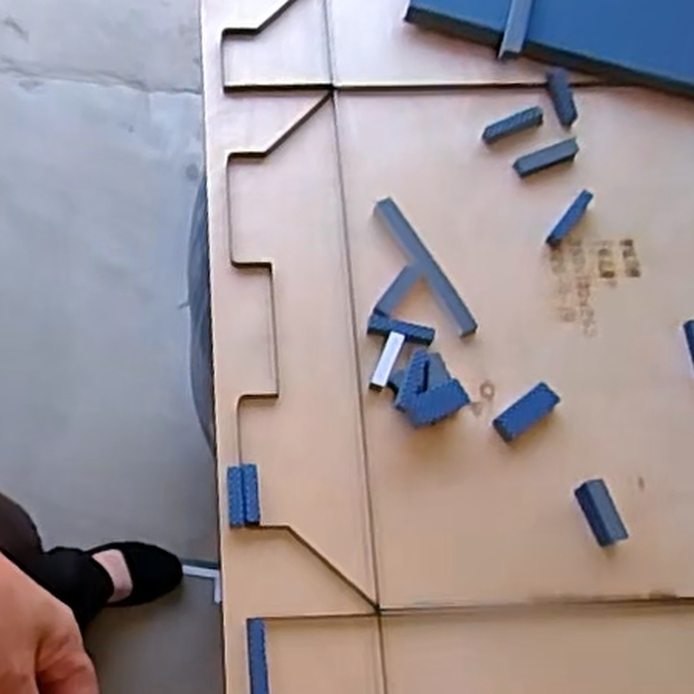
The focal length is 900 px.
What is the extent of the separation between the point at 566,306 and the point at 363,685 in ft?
0.89

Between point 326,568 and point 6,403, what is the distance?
1.09 metres

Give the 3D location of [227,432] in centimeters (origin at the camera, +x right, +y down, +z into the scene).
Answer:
(-7.3, 5.2, 54.4)

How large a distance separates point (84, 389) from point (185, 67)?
2.078 ft

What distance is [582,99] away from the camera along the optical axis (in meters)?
0.66

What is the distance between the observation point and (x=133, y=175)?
5.142 feet

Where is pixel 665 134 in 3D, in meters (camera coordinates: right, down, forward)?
(0.213, -0.143, 0.667)

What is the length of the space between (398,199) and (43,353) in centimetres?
103.5

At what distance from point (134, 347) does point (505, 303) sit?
3.211ft

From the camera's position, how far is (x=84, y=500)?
4.528 ft

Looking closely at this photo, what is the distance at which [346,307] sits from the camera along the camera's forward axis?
1.896 feet

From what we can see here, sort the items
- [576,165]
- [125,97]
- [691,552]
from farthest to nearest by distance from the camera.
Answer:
[125,97] > [576,165] > [691,552]

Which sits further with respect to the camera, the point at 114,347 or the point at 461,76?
the point at 114,347

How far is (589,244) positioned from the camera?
0.62m

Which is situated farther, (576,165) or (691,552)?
(576,165)

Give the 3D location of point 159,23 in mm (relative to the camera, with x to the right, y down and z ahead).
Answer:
(-362, -618, 1747)

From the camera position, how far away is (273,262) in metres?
0.59

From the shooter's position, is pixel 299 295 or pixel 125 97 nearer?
pixel 299 295

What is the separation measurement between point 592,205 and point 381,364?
0.19 metres

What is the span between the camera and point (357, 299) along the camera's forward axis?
580 millimetres

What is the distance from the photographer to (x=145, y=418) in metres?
1.43

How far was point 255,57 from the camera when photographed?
2.110ft

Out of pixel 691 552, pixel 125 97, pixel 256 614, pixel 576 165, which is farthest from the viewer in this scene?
pixel 125 97
